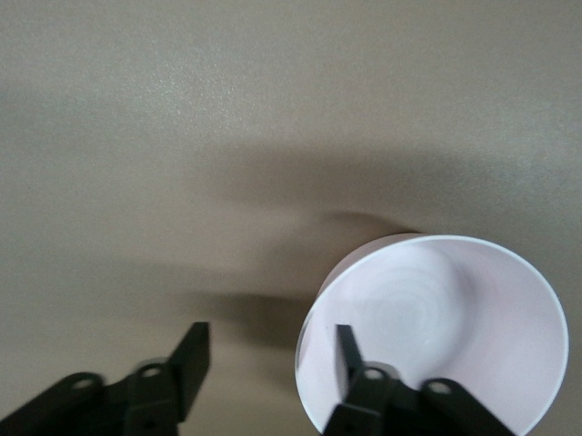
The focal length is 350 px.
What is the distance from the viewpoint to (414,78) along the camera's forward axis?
174mm

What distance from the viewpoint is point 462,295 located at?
0.192 m

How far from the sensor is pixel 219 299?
0.198 metres

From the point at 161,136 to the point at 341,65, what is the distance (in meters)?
0.097

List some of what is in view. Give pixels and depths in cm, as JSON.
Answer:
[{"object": "pink bowl", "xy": [436, 327], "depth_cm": 19.6}]

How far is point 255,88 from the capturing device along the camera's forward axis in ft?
0.574

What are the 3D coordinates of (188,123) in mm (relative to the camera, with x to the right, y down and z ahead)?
(-53, -50, 178)

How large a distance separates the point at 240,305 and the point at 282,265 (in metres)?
0.034

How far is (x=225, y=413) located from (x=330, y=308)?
0.096 meters

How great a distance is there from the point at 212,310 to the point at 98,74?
0.136 m

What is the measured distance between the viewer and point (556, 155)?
0.598 feet

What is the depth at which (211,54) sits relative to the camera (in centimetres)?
17.2

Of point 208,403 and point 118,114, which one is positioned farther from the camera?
point 208,403

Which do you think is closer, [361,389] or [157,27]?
[361,389]

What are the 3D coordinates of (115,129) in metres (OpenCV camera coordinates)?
(-0.091, -0.047, 0.178)

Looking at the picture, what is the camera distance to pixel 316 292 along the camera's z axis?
0.649 feet

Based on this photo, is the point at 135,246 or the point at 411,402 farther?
the point at 135,246

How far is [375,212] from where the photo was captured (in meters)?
0.188
